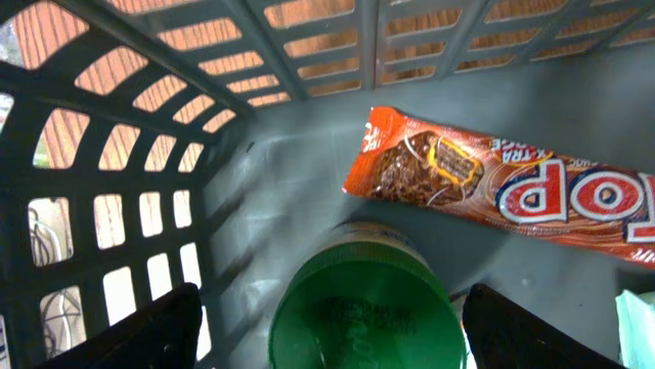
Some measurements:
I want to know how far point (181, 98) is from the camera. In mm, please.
Looks like 147 millimeters.

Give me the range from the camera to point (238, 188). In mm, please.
The depth is 198 millimeters.

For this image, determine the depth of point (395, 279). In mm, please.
The depth is 87 millimeters.

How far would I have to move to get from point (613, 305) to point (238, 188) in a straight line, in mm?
I get 220 millimeters.

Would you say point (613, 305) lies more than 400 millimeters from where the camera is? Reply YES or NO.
NO.

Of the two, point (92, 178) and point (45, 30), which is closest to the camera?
Point (92, 178) is in front.

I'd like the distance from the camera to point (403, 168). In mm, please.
That's 175 millimeters.

